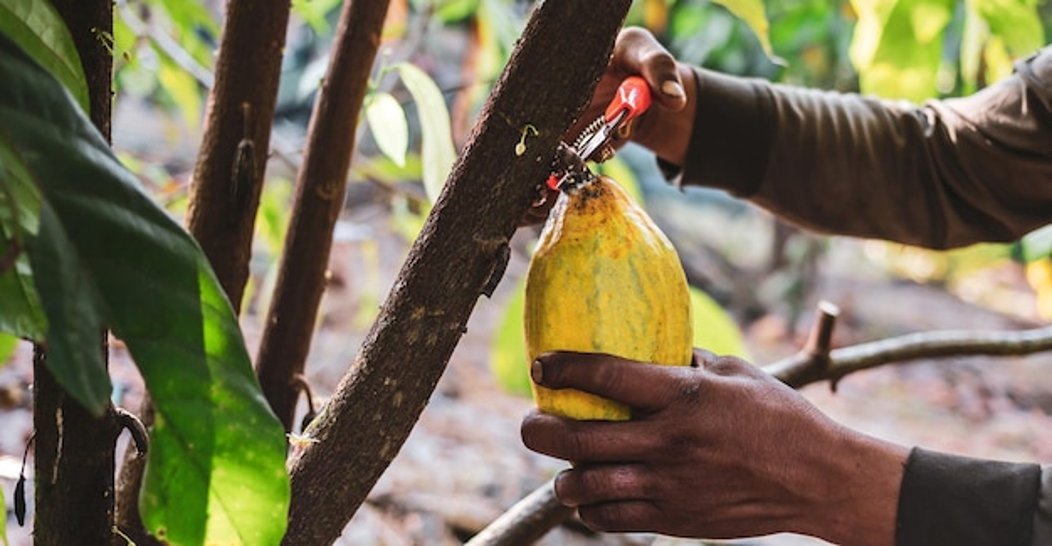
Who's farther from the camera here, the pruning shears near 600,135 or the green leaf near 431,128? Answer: the green leaf
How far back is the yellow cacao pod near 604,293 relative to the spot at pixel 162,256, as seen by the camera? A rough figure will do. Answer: roughly 0.17 m
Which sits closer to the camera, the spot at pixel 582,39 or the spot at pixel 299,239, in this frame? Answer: the spot at pixel 582,39
